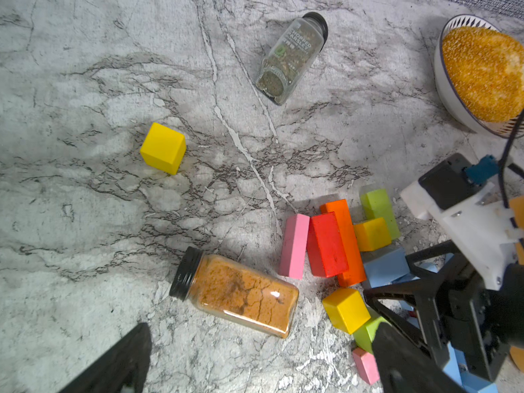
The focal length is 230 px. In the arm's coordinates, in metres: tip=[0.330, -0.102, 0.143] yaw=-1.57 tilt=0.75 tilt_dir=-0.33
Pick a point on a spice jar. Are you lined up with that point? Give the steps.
Spice jar: at (239, 295)
Where the gripper would land if it went straight down: (225, 300)
Gap right in the picture ≈ 0.011 m
Gap up in the picture ≈ 0.002 m
Picture right, in the arm's axes = (cos(yaw), sin(yaw)) = (cos(-1.57), sin(-1.57)) = (0.001, -1.000)
Picture up, in the arm's axes = (-sin(yaw), cos(yaw)) = (1.000, 0.001)
Move = gap right × picture right + gap up × picture up = 0.011 × (0.001, -1.000) + 0.002 × (1.000, 0.001) = (0.002, -0.011) m
Goal = tip + move = (0.330, -0.102) + (0.002, -0.011) = (0.332, -0.113) m
Distance to move = √(0.002² + (-0.011)²) = 0.011 m
Lined up (within 0.02 m)? 0.011 < 0.02, so yes
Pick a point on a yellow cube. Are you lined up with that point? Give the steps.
Yellow cube: at (162, 147)
Where the gripper would land if it went straight down: (225, 300)
Gap right in the picture ≈ -0.057 m
Gap up in the picture ≈ 0.120 m
Picture right, in the arm's axes = (cos(yaw), sin(yaw)) = (cos(-1.57), sin(-1.57)) = (0.001, -1.000)
Picture up, in the arm's axes = (-sin(yaw), cos(yaw)) = (1.000, 0.001)
Move = gap right × picture right + gap up × picture up = -0.057 × (0.001, -1.000) + 0.120 × (1.000, 0.001) = (0.120, 0.057) m
Goal = tip + move = (0.330, -0.102) + (0.120, 0.057) = (0.450, -0.045) m
Distance to move = √(0.120² + 0.057²) = 0.133 m
Lined up (within 0.02 m)? 0.133 ≥ 0.02, so no
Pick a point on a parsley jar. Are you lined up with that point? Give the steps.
Parsley jar: at (292, 57)
Where the gripper would land if it went straight down: (225, 300)
Gap right in the picture ≈ 0.065 m
Gap up in the picture ≈ 0.228 m
Picture right, in the arm's axes = (cos(yaw), sin(yaw)) = (cos(-1.57), sin(-1.57)) = (0.001, -1.000)
Picture up, in the arm's axes = (-sin(yaw), cos(yaw)) = (1.000, 0.001)
Move = gap right × picture right + gap up × picture up = 0.065 × (0.001, -1.000) + 0.228 × (1.000, 0.001) = (0.228, -0.065) m
Goal = tip + move = (0.330, -0.102) + (0.228, -0.065) = (0.558, -0.167) m
Distance to move = √(0.228² + (-0.065)²) = 0.237 m
Lined up (within 0.02 m)? 0.237 ≥ 0.02, so no
